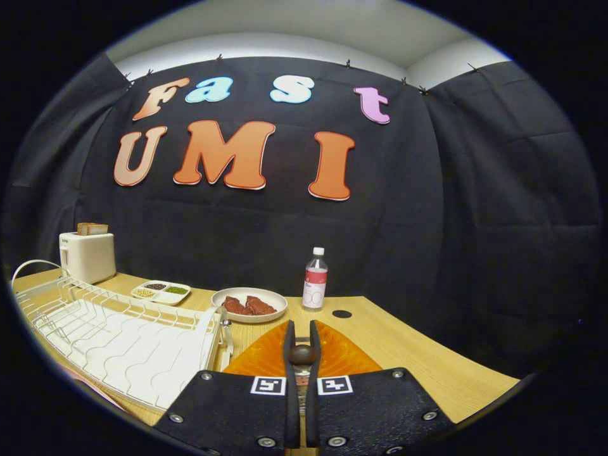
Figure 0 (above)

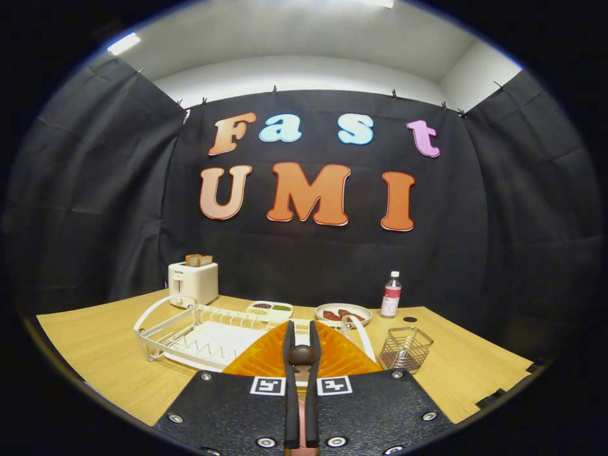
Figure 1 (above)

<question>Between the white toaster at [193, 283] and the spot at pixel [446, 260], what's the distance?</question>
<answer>roughly 1.009 meters</answer>
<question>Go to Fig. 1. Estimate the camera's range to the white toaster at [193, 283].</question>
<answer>roughly 0.544 meters</answer>
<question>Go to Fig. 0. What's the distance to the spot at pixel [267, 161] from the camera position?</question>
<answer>roughly 0.689 meters</answer>
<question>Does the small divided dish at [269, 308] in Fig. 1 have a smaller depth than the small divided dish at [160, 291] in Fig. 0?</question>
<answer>no</answer>
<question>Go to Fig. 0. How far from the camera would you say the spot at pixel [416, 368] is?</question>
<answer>roughly 0.222 meters</answer>
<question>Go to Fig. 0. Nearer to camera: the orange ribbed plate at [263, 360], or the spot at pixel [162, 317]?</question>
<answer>the orange ribbed plate at [263, 360]</answer>
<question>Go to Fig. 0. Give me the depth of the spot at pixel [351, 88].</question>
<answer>roughly 0.755 meters</answer>
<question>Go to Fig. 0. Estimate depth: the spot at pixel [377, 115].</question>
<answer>roughly 0.765 meters</answer>
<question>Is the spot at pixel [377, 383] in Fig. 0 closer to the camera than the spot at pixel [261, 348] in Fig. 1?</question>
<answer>yes</answer>
